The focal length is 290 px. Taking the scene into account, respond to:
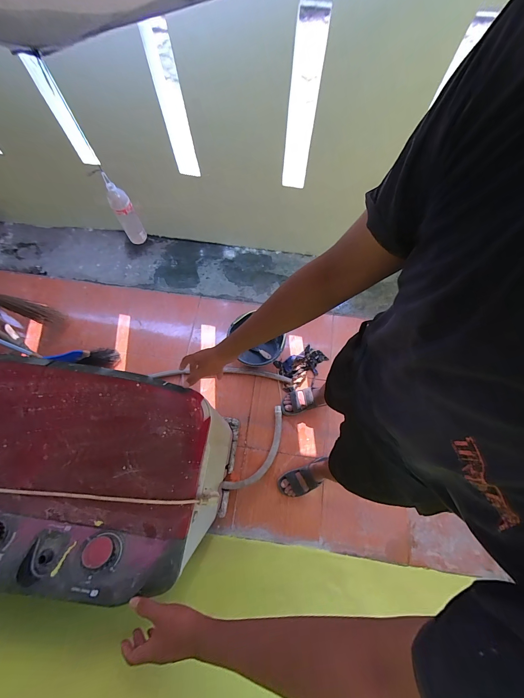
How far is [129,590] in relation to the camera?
50.2 centimetres

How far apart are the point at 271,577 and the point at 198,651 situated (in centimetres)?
60.9

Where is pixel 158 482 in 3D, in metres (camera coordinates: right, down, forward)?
(-0.214, 0.277, 0.598)

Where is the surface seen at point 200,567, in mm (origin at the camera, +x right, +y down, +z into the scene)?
(-205, 736, 970)

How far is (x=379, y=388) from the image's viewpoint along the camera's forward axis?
1.336 ft

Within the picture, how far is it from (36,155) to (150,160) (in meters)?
0.614

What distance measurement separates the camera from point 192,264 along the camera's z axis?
5.774ft

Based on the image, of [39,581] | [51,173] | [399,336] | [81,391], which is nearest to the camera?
[399,336]

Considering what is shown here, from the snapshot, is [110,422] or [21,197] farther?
[21,197]

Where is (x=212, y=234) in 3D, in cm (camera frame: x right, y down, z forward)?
(-28.7, -66.9, 168.7)

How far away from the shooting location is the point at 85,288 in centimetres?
165.2

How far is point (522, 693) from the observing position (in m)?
0.176

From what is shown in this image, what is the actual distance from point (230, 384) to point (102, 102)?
3.843 feet

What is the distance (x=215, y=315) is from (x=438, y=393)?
145.9cm

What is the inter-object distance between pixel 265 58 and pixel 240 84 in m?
0.117

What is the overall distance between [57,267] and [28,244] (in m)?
0.287

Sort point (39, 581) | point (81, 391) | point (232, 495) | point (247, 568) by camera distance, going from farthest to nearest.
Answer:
point (232, 495) → point (247, 568) → point (81, 391) → point (39, 581)

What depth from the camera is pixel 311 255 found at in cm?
174.8

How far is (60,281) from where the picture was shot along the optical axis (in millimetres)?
1639

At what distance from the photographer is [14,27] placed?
0.650 m

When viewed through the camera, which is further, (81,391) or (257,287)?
(257,287)

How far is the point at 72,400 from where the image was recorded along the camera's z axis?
2.152 ft

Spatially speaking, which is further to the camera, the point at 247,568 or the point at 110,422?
the point at 247,568
